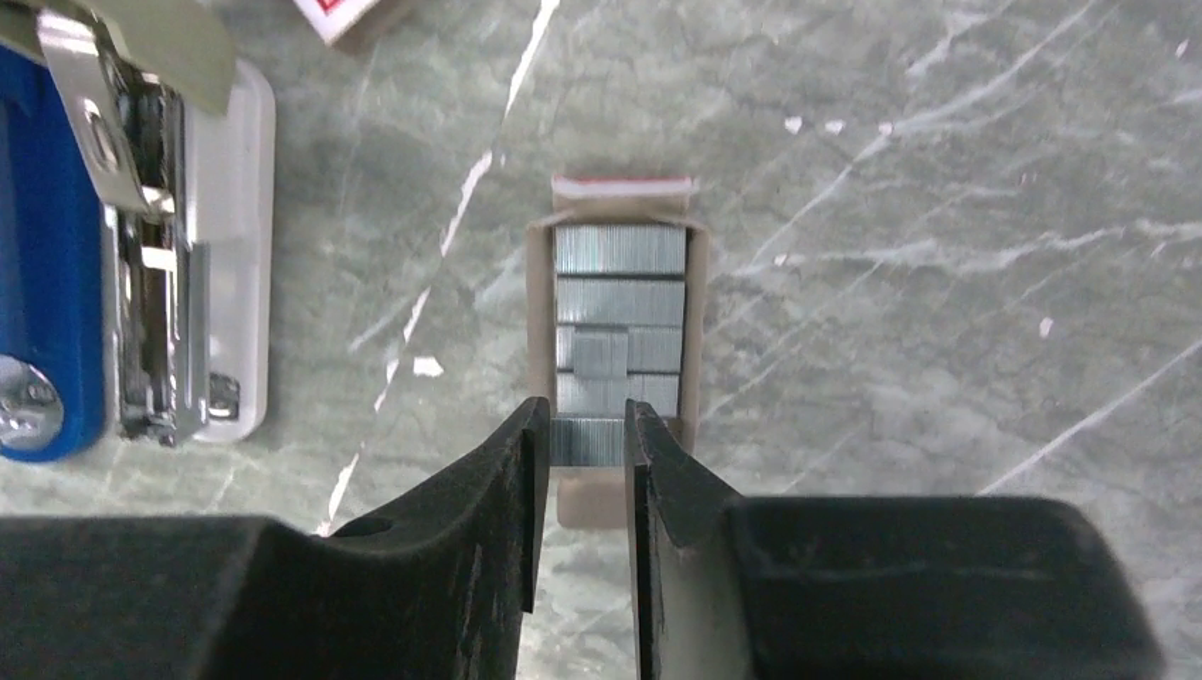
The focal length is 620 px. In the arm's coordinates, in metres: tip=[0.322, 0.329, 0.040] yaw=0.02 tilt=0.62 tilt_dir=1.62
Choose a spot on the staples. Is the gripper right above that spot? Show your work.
Staples: at (620, 303)
Spot straight below the gripper: (594, 382)
Error right in the picture ≈ 0.007 m
Error up in the picture ≈ 0.022 m
Picture right, in the arm's axes = (cos(yaw), sin(yaw)) = (cos(0.02), sin(0.02)) = (1.000, 0.020)
Picture up, in the arm's axes = (-sin(yaw), cos(yaw)) = (-0.020, 1.000)
Move = error right × picture right + error up × picture up = 0.007 × (1.000, 0.020) + 0.022 × (-0.020, 1.000) = (0.007, 0.022) m
Goal = tip + move = (0.322, 0.329) + (0.007, 0.022) = (0.329, 0.351) m
Distance to move = √(0.007² + 0.022²) = 0.023 m
Lined up (within 0.02 m)? 0.023 ≥ 0.02, so no
